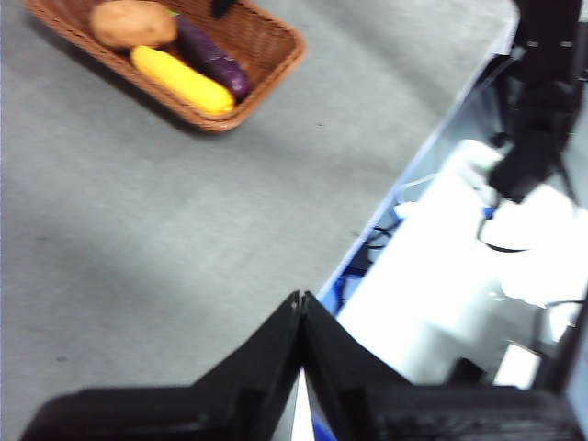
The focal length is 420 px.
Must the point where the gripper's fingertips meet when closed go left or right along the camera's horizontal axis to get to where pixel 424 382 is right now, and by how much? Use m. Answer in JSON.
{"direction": "right", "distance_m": 0.128}

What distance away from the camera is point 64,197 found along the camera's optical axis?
0.43 m

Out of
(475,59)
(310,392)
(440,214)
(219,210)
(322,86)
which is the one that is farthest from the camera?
(475,59)

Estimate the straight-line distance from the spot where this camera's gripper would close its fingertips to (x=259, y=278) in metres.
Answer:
0.30

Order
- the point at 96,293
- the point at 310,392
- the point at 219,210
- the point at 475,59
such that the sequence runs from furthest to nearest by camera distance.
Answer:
the point at 475,59 > the point at 219,210 > the point at 96,293 > the point at 310,392

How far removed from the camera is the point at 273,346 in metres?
0.09

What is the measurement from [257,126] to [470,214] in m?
0.29

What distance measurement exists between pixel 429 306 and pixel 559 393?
142mm

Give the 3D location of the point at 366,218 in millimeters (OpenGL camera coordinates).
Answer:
(77, 3, -492)

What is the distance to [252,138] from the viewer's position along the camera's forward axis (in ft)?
1.67

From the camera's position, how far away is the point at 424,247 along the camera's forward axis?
495 mm

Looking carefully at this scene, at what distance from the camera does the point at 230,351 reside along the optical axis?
396mm

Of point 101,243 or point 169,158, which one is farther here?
point 169,158

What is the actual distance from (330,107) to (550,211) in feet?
1.05

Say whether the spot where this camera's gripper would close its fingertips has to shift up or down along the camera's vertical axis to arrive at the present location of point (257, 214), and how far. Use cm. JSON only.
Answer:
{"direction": "up", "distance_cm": 3.4}

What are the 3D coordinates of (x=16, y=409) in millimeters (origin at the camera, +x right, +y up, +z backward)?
(-233, -155, -342)

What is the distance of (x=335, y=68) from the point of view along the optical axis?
1.950 feet

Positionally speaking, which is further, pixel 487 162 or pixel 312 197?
pixel 487 162

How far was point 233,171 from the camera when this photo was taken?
0.48m

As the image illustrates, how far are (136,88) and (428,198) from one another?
386 millimetres

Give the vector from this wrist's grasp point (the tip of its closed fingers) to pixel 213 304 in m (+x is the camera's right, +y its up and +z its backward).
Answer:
(-0.086, -0.055, -0.279)

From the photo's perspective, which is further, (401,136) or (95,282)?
(401,136)

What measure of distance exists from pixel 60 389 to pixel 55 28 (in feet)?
1.24

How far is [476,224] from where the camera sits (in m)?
0.52

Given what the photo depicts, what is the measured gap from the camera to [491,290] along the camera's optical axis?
0.49 m

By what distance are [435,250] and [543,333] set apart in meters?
0.15

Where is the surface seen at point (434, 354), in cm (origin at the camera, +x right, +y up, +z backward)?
(14.1, -14.1, -44.4)
